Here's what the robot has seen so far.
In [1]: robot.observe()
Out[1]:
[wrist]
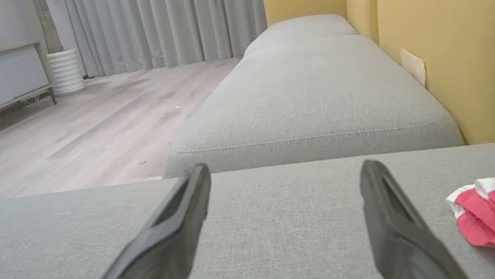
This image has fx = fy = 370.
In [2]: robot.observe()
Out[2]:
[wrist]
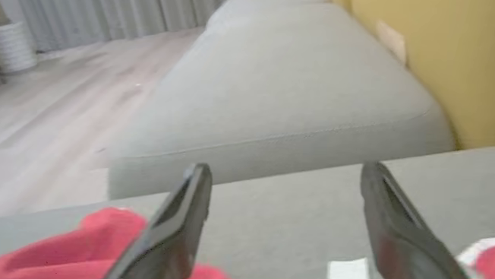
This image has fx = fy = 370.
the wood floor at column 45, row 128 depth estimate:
1.83 m.
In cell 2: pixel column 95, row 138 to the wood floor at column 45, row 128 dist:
0.40 m.
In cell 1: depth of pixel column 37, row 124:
2.57 m.
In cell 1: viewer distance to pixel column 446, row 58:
0.72 m.
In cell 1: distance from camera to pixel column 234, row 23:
3.77 m.
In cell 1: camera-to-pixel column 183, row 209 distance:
0.09 m.
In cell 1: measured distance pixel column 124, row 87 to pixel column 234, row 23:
1.25 m.
